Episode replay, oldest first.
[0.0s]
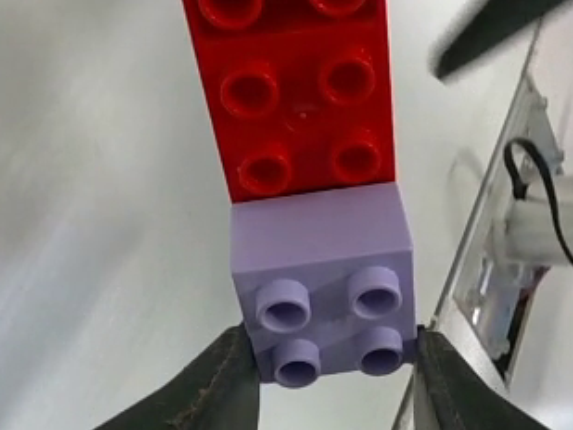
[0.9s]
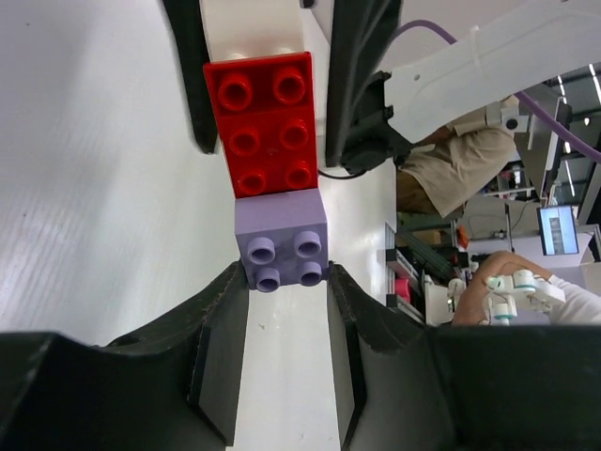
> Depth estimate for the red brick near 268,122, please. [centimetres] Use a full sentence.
The range from the camera to the red brick near 268,122 is 11.8 centimetres.
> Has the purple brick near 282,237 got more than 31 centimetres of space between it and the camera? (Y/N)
N
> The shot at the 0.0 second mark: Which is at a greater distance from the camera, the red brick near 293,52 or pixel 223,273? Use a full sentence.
Of the red brick near 293,52 and pixel 223,273, the one with the larger depth is pixel 223,273.
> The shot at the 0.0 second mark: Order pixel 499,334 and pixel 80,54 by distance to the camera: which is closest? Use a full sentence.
Looking at pixel 499,334 and pixel 80,54, the camera sits closer to pixel 80,54.
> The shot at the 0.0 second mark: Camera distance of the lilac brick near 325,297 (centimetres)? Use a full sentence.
The camera is separated from the lilac brick near 325,297 by 12.6 centimetres.
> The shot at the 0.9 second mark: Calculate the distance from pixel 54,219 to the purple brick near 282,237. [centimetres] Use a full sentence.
The distance of pixel 54,219 from the purple brick near 282,237 is about 17.6 centimetres.
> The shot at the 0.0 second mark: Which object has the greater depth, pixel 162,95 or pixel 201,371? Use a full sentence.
Seen from the camera, of pixel 162,95 and pixel 201,371 the further one is pixel 162,95.
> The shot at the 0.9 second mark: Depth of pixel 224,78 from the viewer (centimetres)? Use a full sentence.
Pixel 224,78 lies at roughly 11.1 centimetres from the camera.
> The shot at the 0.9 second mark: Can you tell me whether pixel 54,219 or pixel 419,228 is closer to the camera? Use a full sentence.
Comparing how far pixel 54,219 and pixel 419,228 are from the camera, the nearer is pixel 54,219.
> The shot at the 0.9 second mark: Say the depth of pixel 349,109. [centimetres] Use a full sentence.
The camera sees pixel 349,109 at a depth of 13.8 centimetres.
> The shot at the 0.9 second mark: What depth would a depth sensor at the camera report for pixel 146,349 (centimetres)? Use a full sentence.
The estimated depth of pixel 146,349 from the camera is 6.4 centimetres.
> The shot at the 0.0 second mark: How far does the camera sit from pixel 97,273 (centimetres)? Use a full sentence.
The distance from the camera to pixel 97,273 is 24.5 centimetres.
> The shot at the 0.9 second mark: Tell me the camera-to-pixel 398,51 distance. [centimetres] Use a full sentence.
The depth of pixel 398,51 is 68.4 centimetres.
